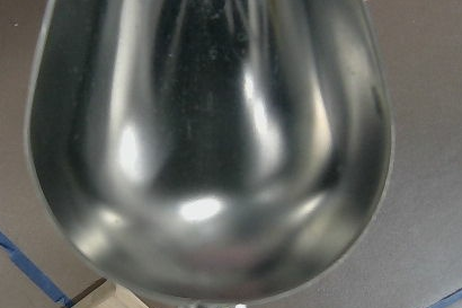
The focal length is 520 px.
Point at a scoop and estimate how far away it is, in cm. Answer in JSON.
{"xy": [211, 129], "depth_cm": 13.2}
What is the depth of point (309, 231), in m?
0.135
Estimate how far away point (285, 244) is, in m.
0.132
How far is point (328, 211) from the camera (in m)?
0.137
